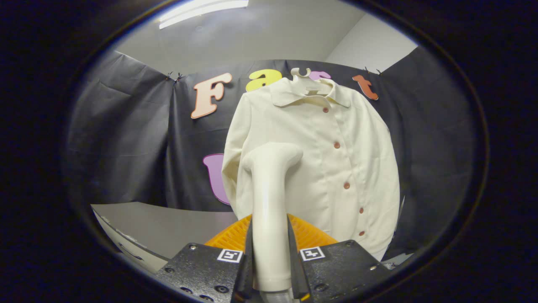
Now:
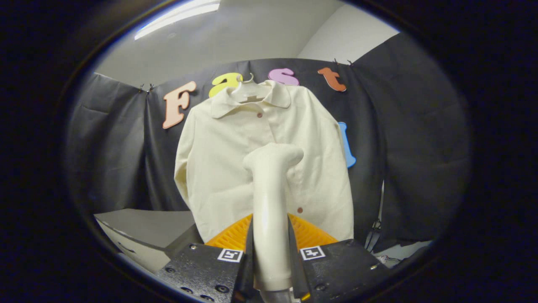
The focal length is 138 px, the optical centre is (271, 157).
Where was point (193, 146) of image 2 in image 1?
[250, 134]
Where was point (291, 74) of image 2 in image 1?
[329, 77]
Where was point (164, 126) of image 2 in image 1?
[192, 116]
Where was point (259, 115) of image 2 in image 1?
[325, 110]
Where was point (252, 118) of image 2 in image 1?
[319, 112]
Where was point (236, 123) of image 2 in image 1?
[303, 115]
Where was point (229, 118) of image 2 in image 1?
[293, 109]
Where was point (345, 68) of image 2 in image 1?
[375, 77]
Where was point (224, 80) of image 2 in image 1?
[262, 75]
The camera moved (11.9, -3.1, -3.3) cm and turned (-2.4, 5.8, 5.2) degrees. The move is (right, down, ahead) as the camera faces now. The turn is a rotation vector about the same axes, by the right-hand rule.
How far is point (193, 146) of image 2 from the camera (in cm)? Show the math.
Match in image 1: (250, 134)
Lens distortion: too large to triangulate
Depth by eye ≈ 31.0 cm
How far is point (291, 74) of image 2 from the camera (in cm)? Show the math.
Match in image 1: (329, 77)
Lens distortion: too large to triangulate
Depth by eye ≈ 76.2 cm
